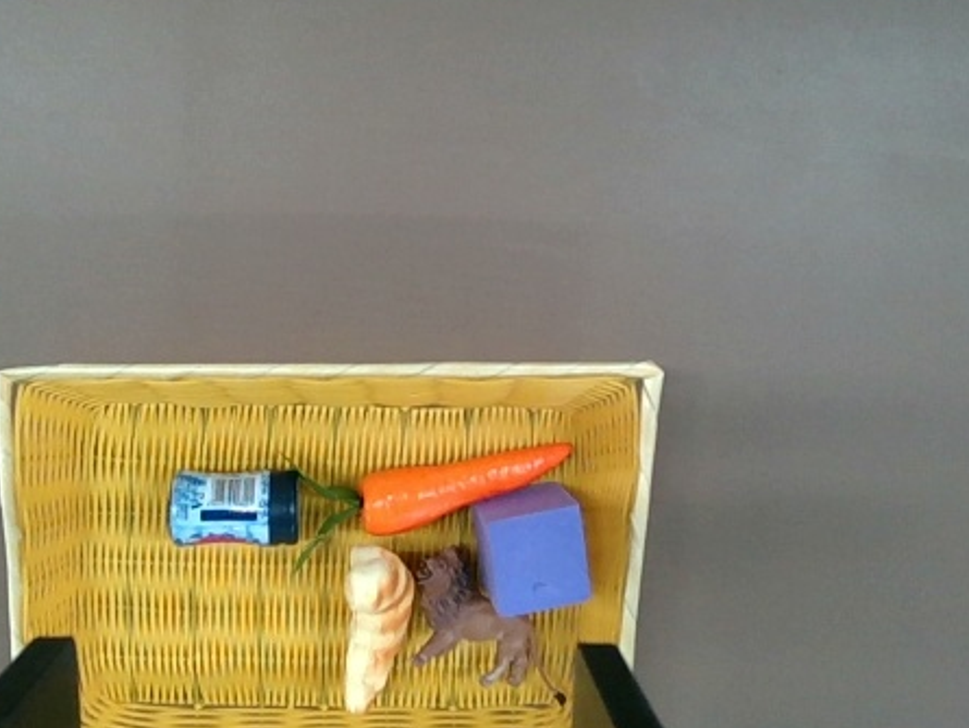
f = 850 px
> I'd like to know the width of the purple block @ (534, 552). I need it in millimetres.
Around 66 mm
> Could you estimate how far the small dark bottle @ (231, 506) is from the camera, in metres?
Around 0.515 m
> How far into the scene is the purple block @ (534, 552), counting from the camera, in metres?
Around 0.509 m
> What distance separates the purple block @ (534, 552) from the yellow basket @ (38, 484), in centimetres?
Around 30.6 cm
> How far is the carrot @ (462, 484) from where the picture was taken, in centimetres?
Around 53.6 cm
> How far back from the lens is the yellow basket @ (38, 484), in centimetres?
Around 51.5 cm
